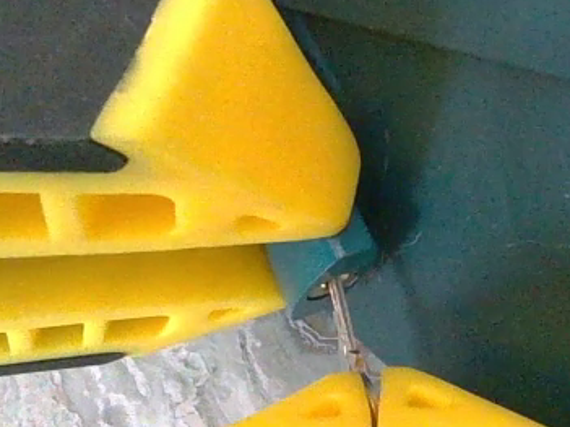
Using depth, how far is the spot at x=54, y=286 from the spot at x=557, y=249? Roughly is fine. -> 3 inches
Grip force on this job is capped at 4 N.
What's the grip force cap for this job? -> The grip force cap is 4 N.
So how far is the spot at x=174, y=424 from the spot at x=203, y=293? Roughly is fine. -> 4 inches
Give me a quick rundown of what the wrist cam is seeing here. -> Large yellow pieces with molded recesses come in from the left, next to a teal block with a thin metal piece sticking out of its end. Two yellow gripper fingertips sit at the bottom edge, close to the end of that metal piece. Behind it all are a dark teal surface and a patch of pale, grey-streaked surface.
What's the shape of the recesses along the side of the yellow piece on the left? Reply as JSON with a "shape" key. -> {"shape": "rounded rectangle"}
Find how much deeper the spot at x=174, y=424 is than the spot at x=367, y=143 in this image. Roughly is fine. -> 4 inches
